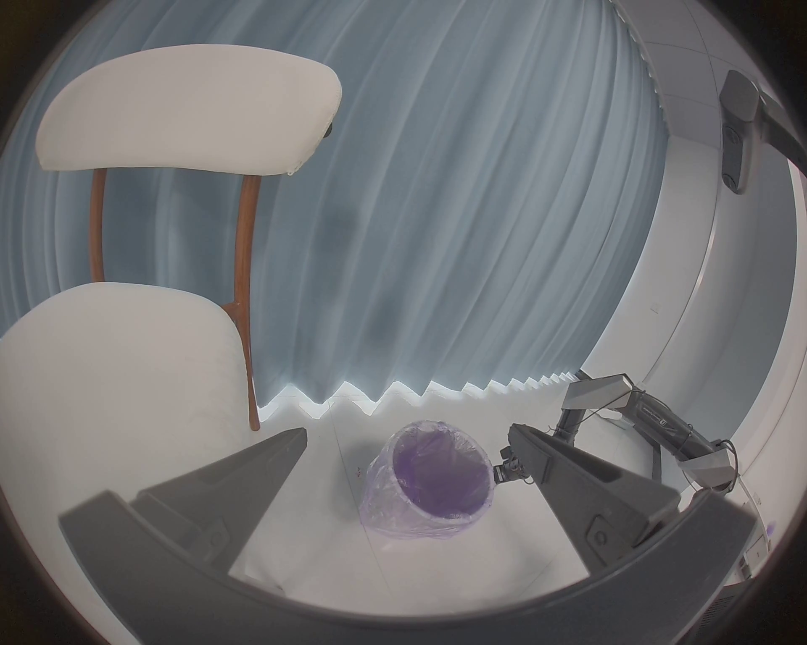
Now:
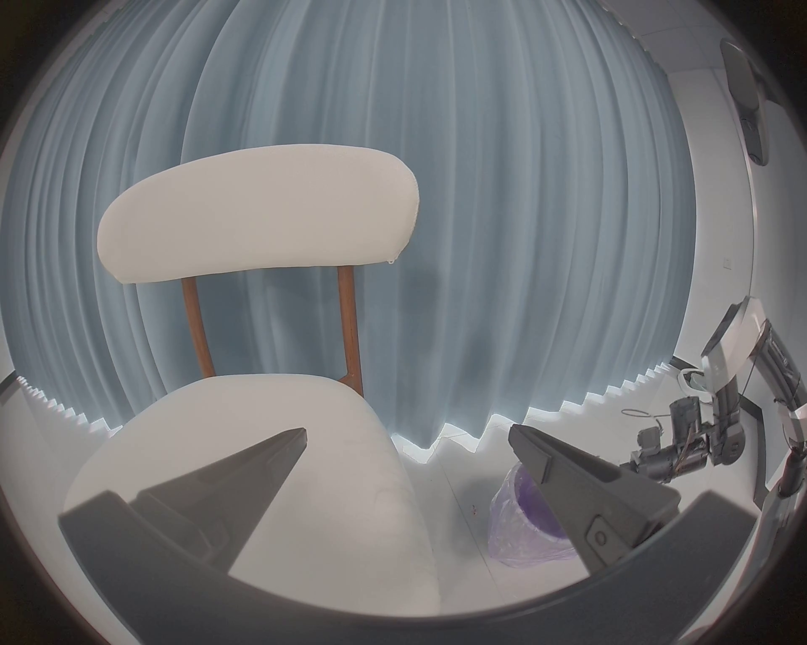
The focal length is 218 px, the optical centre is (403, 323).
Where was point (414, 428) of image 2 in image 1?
[309, 379]
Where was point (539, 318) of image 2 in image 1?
[457, 295]
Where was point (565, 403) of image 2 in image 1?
[468, 385]
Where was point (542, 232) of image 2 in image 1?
[482, 212]
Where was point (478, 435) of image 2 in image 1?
[375, 398]
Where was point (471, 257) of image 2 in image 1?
[402, 213]
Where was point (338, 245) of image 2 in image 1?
[243, 149]
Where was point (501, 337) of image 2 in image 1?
[412, 302]
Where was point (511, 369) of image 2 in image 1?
[420, 339]
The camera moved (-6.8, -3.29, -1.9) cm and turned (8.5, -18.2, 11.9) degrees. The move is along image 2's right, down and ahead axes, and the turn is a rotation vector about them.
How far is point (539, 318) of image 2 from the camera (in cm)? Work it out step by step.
In image 1: (457, 295)
Lens distortion: too large to triangulate
Depth ≈ 64.5 cm
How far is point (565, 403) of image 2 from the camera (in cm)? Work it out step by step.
In image 1: (468, 385)
Lens distortion: too large to triangulate
Depth ≈ 83.9 cm
